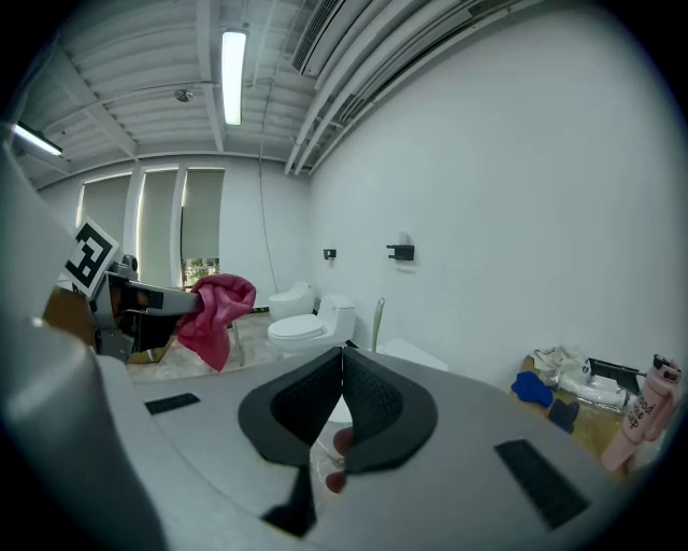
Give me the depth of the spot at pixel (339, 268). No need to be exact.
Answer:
The spot at pixel (339, 268) sits about 190 cm away.
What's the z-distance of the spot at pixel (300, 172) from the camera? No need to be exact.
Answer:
About 271 cm from the camera.
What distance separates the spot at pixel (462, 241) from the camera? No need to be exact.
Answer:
It's roughly 72 cm from the lens.
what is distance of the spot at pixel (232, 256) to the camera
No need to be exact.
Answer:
Roughly 233 cm from the viewpoint.
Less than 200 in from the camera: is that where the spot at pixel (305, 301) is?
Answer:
Yep
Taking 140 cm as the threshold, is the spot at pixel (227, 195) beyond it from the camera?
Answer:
Yep
